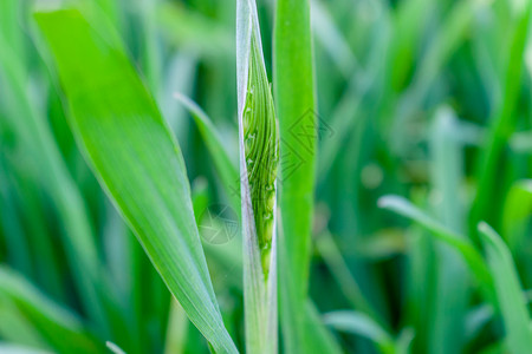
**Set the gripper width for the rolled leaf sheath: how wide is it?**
1.0cm

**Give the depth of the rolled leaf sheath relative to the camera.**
27.6cm

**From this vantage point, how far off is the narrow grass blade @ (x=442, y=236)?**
36.5cm

